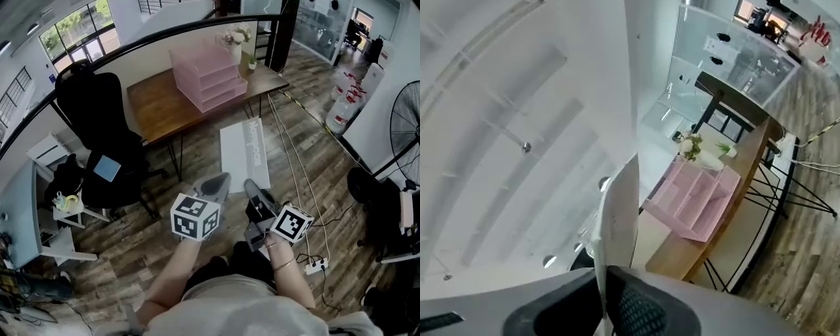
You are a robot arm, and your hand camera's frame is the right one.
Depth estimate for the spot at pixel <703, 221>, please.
Approx. 0.59 m
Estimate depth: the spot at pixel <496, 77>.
Approx. 1.71 m
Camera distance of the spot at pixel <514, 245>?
Approx. 3.75 m
